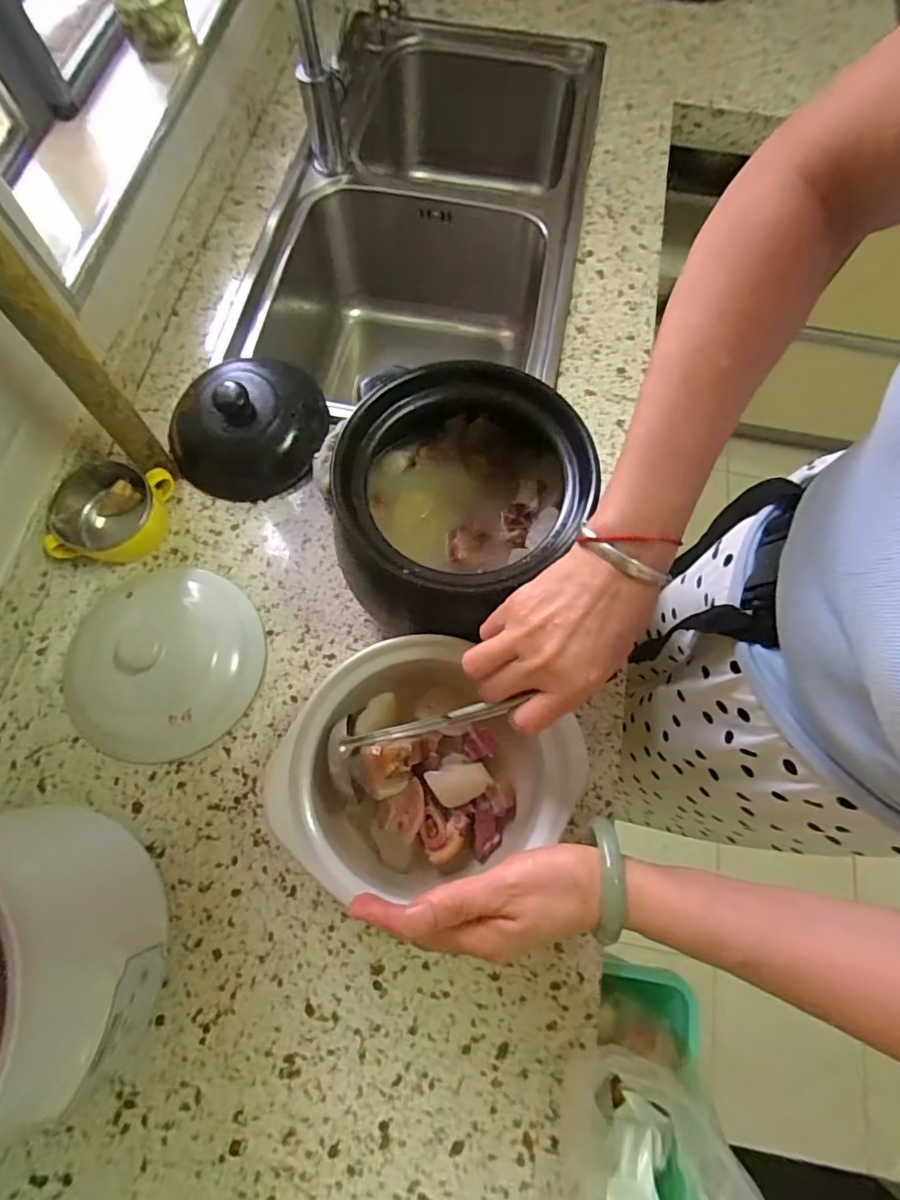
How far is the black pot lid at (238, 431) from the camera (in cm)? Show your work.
Endpoints: (168, 431), (328, 431)
Real size ≈ 17.5 cm
Size in pixels = 328 - 168 = 160 px
Focal length ≈ 540 px
Distance = focal length × real size / size in pixels = 540 × 17.5 / 160 = 59.1 cm
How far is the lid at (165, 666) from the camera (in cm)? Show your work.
Endpoints: (63, 666), (265, 666)
Real size ≈ 18.7 cm
Size in pixels = 265 - 63 = 202 px
Distance = focal length × real size / size in pixels = 540 × 18.7 / 202 = 50.0 cm
